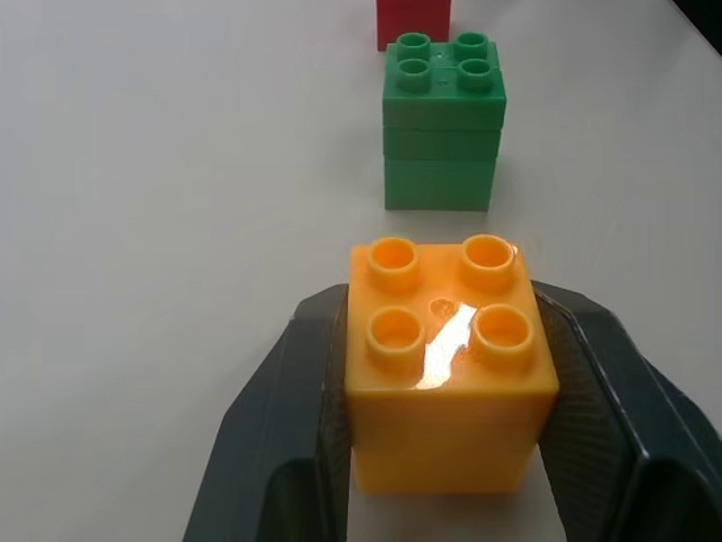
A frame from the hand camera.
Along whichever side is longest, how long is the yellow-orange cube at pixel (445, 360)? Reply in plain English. About 43 mm, I think.
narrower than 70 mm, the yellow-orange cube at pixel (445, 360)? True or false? true
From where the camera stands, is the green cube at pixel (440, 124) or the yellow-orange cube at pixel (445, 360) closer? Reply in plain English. The yellow-orange cube sits closer.
